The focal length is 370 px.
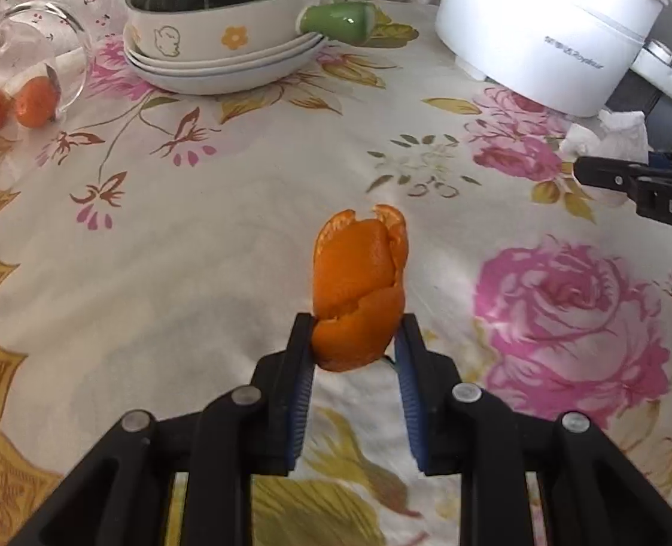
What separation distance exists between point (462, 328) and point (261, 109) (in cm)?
18.8

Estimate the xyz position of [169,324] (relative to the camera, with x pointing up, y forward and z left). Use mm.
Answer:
(-24, 152, 74)

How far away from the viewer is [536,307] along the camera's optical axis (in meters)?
0.18

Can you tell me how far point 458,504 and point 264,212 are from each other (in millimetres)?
170

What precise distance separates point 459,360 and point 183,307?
12.9 cm

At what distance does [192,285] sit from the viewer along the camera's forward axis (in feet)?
0.54

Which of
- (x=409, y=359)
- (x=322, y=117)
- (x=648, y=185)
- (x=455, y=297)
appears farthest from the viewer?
(x=322, y=117)

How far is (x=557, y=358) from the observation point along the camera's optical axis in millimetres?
163

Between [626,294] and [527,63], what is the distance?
206 mm

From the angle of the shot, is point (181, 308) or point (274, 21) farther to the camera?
point (274, 21)

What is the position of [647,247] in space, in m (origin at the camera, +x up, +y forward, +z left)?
(0.012, 0.216, -0.249)

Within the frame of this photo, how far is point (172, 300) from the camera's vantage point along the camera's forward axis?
0.517 feet

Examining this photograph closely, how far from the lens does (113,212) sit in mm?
175

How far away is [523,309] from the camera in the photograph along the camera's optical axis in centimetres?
17.5

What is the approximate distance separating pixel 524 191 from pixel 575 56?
14.3cm

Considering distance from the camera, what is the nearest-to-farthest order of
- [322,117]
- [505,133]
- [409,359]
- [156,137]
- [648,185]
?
[409,359]
[648,185]
[156,137]
[322,117]
[505,133]

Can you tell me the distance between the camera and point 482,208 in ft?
0.69

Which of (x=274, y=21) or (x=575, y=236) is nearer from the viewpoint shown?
(x=274, y=21)

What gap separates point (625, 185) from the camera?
152 mm

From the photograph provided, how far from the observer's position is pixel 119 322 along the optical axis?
14.7 centimetres

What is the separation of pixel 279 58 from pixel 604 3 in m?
0.26

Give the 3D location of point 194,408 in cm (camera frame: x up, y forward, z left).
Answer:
(-5.7, 13.6, 5.8)
